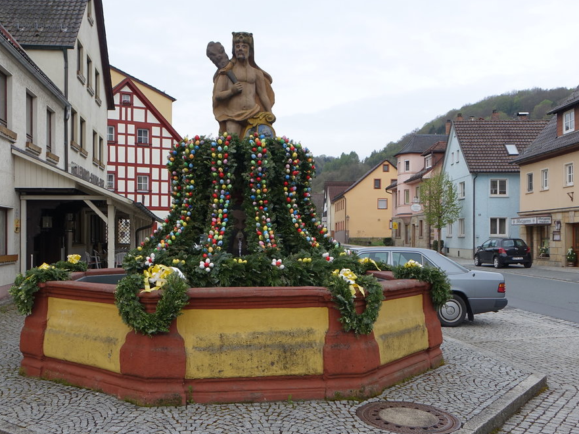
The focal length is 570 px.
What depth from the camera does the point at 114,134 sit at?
37.0 m

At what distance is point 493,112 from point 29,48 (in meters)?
41.1

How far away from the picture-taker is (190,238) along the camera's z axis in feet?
22.1

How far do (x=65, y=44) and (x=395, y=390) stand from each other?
54.0 ft

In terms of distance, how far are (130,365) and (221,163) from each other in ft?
8.92

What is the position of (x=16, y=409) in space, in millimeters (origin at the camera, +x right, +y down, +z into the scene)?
(-2364, 1665, 4713)

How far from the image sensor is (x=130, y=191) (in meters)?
36.5

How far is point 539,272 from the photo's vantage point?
27.2m

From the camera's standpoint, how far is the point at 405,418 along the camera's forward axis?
474 centimetres

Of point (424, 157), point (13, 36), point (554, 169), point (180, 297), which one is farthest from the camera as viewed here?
point (424, 157)

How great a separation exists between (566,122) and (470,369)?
1127 inches

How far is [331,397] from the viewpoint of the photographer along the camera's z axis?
5.15 meters

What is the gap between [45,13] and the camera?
19.0 m

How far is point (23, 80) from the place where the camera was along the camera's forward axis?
14899mm

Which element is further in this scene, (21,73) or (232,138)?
(21,73)

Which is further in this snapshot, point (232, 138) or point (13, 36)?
point (13, 36)

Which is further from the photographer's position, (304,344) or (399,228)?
(399,228)

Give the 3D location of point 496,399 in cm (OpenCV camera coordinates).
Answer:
(193, 171, 536)

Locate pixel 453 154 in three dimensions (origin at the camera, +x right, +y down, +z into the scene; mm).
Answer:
(12428, -4739, 44149)

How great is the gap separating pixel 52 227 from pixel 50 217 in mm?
370

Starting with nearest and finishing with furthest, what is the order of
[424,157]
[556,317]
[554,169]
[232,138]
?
[232,138], [556,317], [554,169], [424,157]

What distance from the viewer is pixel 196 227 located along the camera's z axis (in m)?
6.84

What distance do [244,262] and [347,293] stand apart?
1343 millimetres
